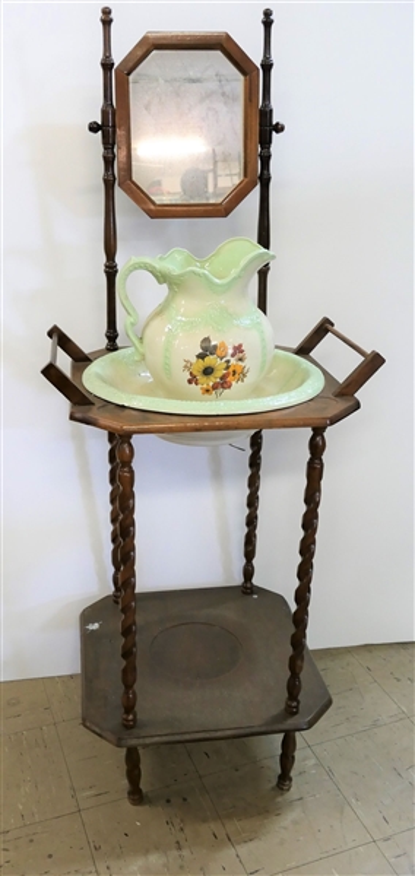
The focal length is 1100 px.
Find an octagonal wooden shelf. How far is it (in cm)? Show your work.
Position in the image: (198, 666)
Endpoints: (84, 666), (317, 672)
Size in pixels = √((317 − 84)² + (672 − 666)²) = 233 px
Physical size ≈ 41.6 cm
Distance from the camera = focal length × physical size / size in pixels = 1100 × 41.6 / 233 = 196.4 cm
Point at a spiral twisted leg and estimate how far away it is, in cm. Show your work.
Position in the image: (126, 580)
Endpoints: (126, 437), (129, 726)
Size in pixels = √((129 − 126)² + (726 − 437)²) = 289 px
Physical size ≈ 45.0 cm
Distance from the camera = focal length × physical size / size in pixels = 1100 × 45.0 / 289 = 171.3 cm
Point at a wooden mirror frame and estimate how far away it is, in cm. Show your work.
Position in the image: (247, 121)
Endpoints: (187, 34), (187, 216)
Size in pixels = 216 − 34 = 182 px
Physical size ≈ 29.8 cm
Distance from the camera = focal length × physical size / size in pixels = 1100 × 29.8 / 182 = 180.1 cm
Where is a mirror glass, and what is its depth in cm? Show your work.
Position in the image: (186, 126)
Endpoints: (184, 48), (189, 203)
Size in pixels = √((189 − 184)² + (203 − 48)²) = 155 px
Physical size ≈ 25.8 cm
Distance from the camera = focal length × physical size / size in pixels = 1100 × 25.8 / 155 = 183.1 cm
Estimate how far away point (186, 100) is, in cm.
181.3
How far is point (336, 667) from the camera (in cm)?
227.8
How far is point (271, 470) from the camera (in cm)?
218.0
